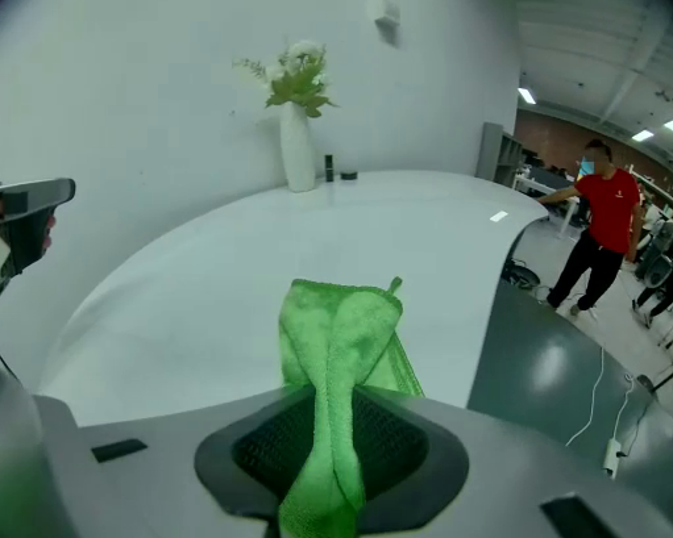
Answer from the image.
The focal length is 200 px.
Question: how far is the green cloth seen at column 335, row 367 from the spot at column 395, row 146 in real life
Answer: roughly 34.2 in

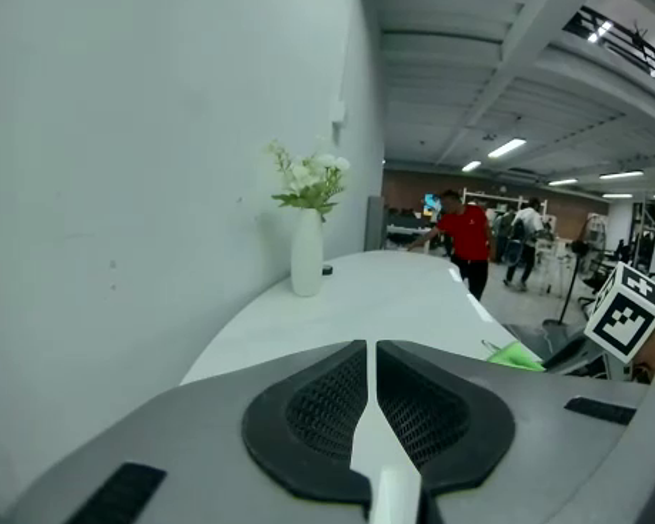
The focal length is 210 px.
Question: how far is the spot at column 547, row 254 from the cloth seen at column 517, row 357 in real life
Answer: roughly 192.3 in

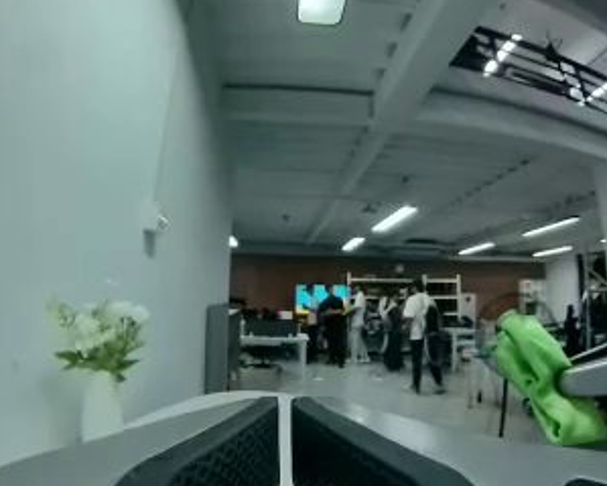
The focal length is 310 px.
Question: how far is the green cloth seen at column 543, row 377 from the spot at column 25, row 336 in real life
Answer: roughly 27.3 in

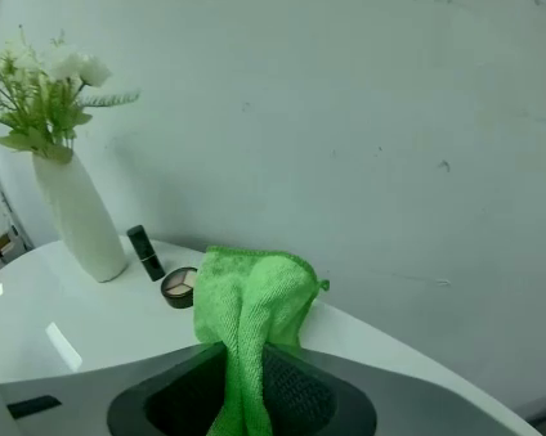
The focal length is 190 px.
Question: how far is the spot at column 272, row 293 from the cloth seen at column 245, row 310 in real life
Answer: roughly 0.7 in

